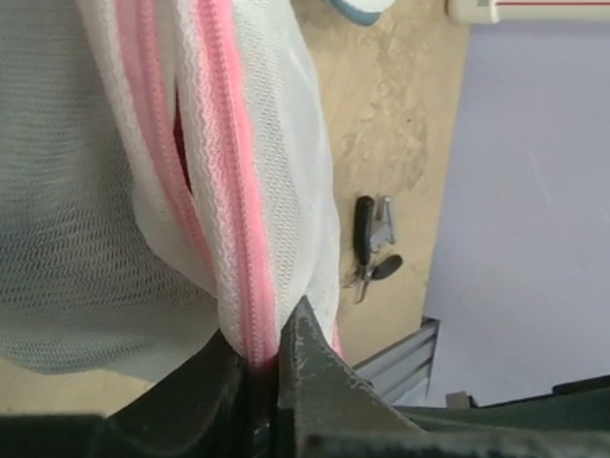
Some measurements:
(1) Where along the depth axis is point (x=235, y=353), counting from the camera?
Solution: Approximately 0.11 m
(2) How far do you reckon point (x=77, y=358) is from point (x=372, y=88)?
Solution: Approximately 0.37 m
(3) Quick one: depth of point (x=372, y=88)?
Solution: Approximately 0.47 m
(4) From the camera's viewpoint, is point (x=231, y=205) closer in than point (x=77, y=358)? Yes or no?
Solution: Yes
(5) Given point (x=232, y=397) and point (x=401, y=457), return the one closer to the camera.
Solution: Point (x=401, y=457)
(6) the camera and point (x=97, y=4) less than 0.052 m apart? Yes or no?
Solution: No
